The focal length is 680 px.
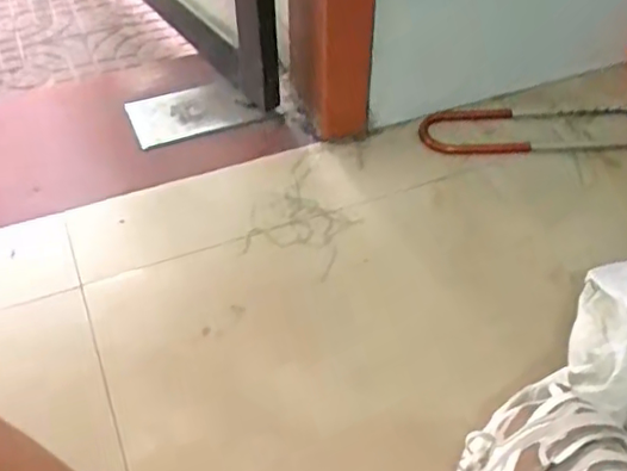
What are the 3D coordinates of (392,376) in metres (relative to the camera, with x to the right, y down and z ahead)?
(0.093, 0.165, 0.793)

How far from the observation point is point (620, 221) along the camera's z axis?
3.179 ft

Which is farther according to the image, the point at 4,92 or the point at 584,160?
the point at 4,92

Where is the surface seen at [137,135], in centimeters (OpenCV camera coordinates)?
(-27.0, -15.4, 105.8)

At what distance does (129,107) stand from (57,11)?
0.431 m

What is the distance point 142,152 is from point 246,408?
0.486m

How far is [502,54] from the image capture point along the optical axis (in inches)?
43.37

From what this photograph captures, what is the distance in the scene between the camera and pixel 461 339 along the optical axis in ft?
2.710

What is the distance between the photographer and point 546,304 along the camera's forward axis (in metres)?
0.880

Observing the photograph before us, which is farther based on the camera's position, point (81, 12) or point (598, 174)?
point (81, 12)

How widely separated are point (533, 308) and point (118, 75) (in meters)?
0.839

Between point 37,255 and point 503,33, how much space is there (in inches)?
30.36

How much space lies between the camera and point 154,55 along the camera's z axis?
1285 mm

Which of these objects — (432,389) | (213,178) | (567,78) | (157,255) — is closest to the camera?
(432,389)

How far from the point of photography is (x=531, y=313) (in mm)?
872

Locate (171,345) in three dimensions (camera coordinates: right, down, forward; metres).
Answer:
(-0.171, 0.132, 0.823)

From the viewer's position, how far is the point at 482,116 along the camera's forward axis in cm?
112.6

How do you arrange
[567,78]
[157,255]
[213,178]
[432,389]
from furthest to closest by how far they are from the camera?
[567,78]
[213,178]
[157,255]
[432,389]

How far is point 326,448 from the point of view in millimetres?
775

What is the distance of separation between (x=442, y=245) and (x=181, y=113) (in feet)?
1.594

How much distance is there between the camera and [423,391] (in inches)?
31.16

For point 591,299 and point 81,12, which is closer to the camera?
point 591,299

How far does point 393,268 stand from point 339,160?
0.259 m
